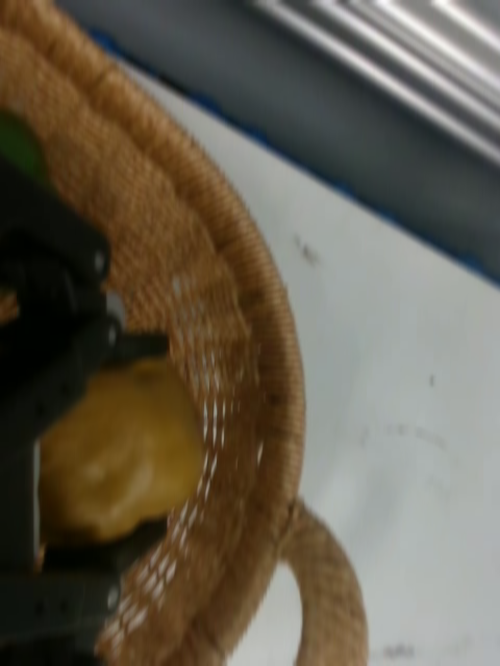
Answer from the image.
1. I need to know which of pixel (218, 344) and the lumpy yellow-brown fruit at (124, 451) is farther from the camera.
Pixel (218, 344)
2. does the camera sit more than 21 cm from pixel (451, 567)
Yep
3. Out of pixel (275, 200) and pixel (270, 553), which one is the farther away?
Pixel (275, 200)
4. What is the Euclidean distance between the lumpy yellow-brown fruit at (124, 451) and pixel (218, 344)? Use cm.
12.4 cm
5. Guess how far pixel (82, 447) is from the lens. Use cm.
14.2 cm
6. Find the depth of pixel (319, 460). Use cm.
32.4 cm
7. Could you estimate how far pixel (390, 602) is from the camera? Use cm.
33.1 cm
